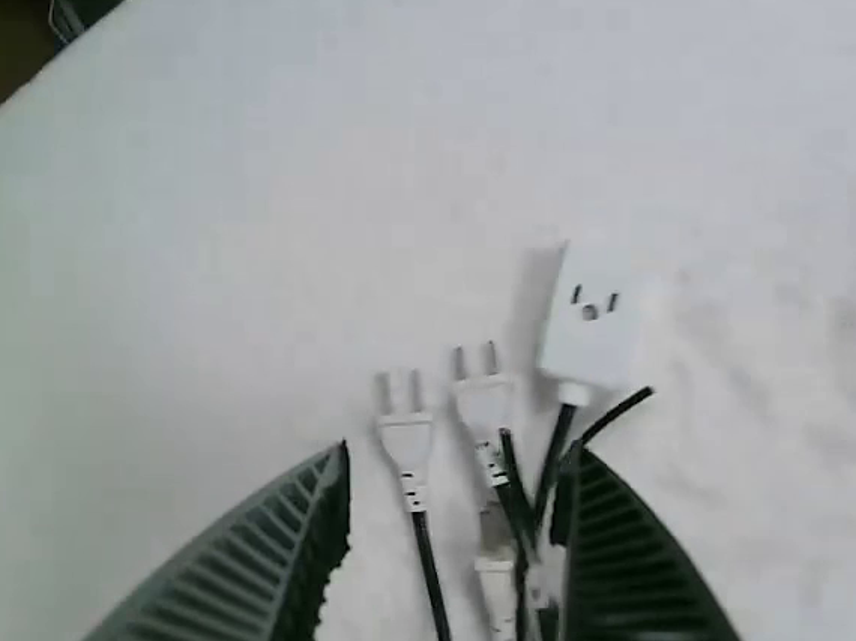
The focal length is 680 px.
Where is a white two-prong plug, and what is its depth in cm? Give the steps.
Location: (406, 425)
Endpoints: (403, 371), (403, 491)
Apparent size = 491 - 371 = 120 px
Real size: about 4.6 cm
Depth = focal length * real size / apparent size = 680 * 4.6 / 120 = 26.1 cm
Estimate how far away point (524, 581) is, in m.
0.24
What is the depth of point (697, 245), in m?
0.24
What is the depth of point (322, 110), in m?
0.29
